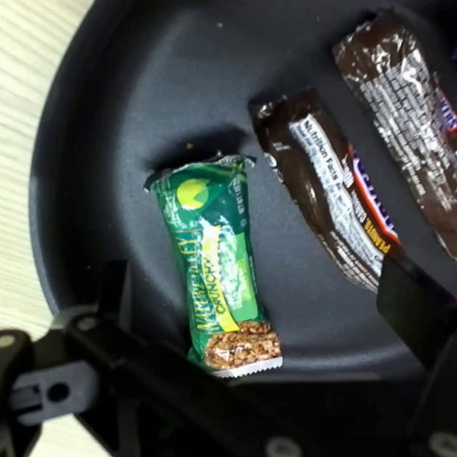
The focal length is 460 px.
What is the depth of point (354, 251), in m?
0.215
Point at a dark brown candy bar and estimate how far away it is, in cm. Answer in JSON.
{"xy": [303, 141], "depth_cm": 19.7}
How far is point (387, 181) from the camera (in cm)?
23.4
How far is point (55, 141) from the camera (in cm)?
16.5
